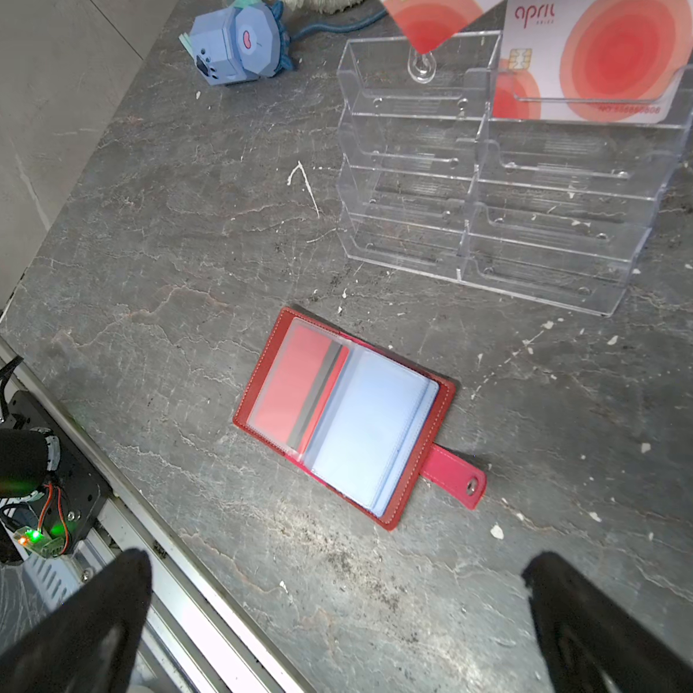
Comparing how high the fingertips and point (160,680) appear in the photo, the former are higher.
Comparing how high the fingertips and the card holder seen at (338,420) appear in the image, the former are lower.
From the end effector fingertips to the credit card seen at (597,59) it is 9.9 inches.
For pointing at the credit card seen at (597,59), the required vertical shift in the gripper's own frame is up.
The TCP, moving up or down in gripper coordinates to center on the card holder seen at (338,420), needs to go 3.6 inches down.
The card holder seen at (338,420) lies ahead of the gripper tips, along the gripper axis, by 7.0 inches.
